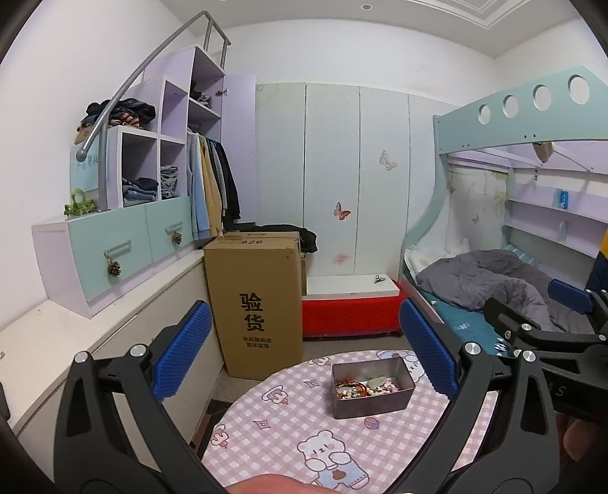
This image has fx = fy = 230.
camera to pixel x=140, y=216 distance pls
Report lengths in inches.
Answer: Looks like 28.2 inches.
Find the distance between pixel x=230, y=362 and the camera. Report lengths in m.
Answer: It's 1.164 metres away.
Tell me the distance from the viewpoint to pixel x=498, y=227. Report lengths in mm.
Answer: Roughly 1662 millimetres from the viewpoint.
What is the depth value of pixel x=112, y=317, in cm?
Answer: Its depth is about 48.5 centimetres.
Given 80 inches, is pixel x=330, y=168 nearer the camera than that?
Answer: yes
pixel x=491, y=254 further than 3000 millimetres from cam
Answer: no
